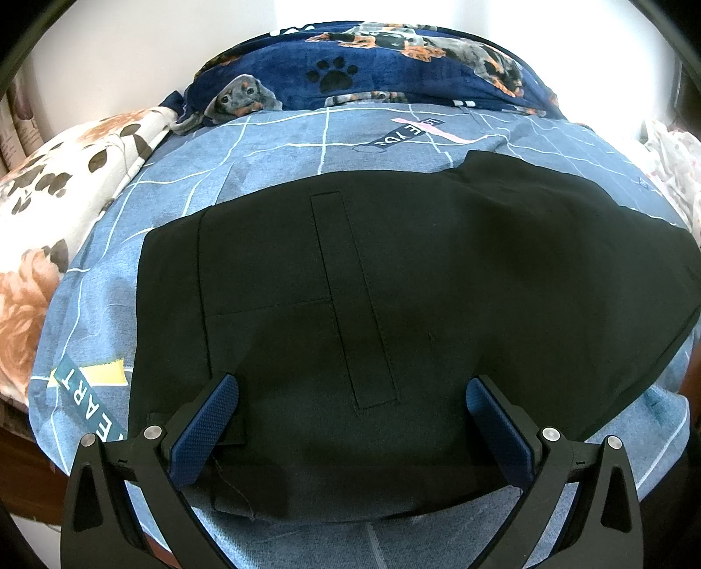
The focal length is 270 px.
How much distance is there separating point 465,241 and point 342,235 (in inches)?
2.67

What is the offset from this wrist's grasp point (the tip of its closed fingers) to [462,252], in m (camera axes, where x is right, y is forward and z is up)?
(0.060, 0.005, 0.058)

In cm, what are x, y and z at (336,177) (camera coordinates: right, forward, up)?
(-1.0, 15.4, 7.3)

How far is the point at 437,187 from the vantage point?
0.157 meters

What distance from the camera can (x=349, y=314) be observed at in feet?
0.391

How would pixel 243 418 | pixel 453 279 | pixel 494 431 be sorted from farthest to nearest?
pixel 453 279, pixel 243 418, pixel 494 431

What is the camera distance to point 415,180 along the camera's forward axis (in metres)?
0.159

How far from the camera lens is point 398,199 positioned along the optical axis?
0.491 feet

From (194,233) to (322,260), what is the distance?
79 millimetres

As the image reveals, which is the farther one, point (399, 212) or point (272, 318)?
point (399, 212)

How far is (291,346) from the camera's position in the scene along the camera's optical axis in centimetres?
11.3

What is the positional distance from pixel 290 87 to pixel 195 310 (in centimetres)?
38.9

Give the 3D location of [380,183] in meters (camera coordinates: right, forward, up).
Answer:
(0.017, 0.154, 0.069)

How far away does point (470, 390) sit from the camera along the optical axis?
0.333ft

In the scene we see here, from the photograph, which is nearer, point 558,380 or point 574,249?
point 558,380

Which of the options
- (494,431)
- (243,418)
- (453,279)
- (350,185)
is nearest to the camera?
(494,431)

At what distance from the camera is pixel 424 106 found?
34.2cm

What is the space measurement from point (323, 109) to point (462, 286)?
1.190 ft

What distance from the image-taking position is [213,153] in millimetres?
285

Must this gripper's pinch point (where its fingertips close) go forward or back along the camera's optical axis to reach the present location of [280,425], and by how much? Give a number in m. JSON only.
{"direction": "back", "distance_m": 0.032}

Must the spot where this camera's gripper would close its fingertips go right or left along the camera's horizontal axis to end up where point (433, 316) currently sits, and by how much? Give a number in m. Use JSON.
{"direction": "right", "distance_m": 0.038}

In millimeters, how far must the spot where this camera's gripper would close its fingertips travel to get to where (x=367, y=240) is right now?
64

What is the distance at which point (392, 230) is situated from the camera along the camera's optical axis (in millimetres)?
139

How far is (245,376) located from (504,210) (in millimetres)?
177

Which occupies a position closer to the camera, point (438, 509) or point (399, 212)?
point (438, 509)

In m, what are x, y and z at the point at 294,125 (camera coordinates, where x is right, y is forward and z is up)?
(-0.079, 0.310, 0.234)

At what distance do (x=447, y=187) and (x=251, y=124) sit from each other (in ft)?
1.074
